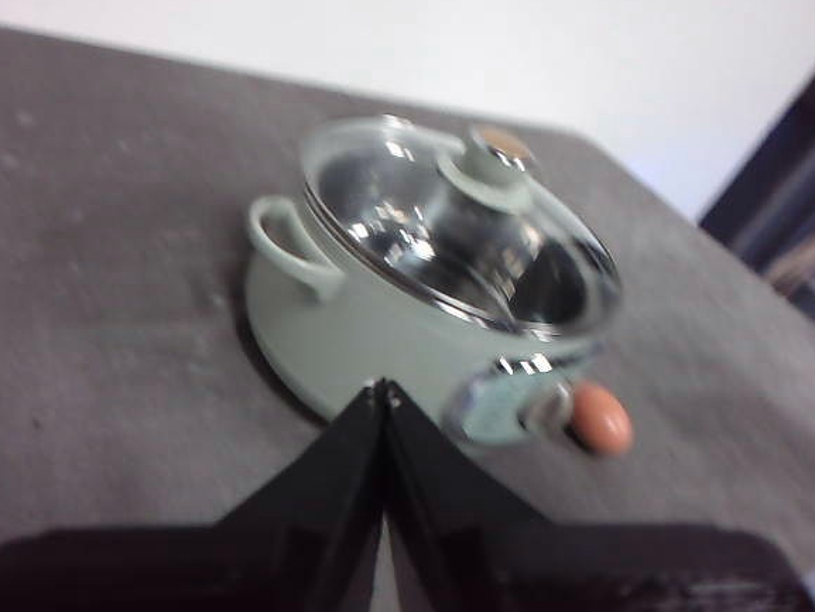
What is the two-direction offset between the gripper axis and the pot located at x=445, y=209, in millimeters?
Right: 44mm / down: 42mm.
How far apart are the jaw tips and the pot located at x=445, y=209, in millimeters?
Roughly 321mm.
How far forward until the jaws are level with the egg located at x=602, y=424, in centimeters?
Roughly 31.0cm.
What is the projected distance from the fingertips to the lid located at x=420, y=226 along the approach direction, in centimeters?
Roughly 36.5cm.
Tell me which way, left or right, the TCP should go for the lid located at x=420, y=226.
Right.
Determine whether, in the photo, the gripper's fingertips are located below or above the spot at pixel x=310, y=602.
Above.
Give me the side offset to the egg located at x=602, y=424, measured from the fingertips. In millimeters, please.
Right: 170mm.
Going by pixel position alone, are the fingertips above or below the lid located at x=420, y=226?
Below.
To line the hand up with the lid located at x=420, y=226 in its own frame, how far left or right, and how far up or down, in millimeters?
Right: 30mm / down: 69mm.
